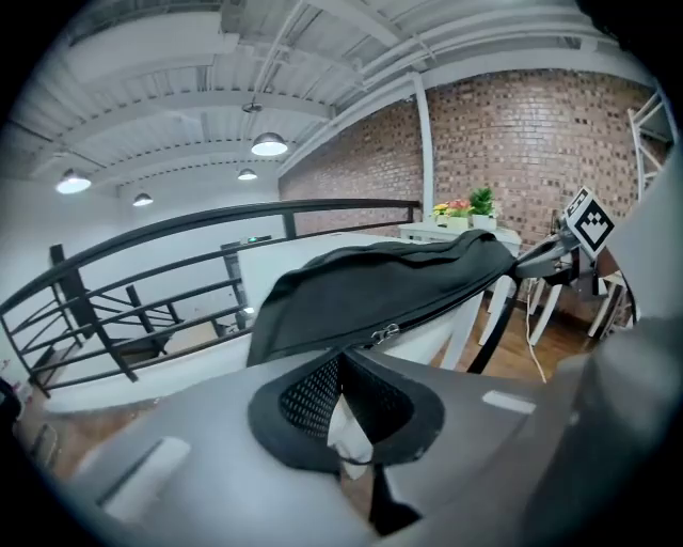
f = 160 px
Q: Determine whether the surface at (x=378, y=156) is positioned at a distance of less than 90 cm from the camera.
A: no
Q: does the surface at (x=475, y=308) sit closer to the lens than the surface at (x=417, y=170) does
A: yes
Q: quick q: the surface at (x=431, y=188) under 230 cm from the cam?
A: yes
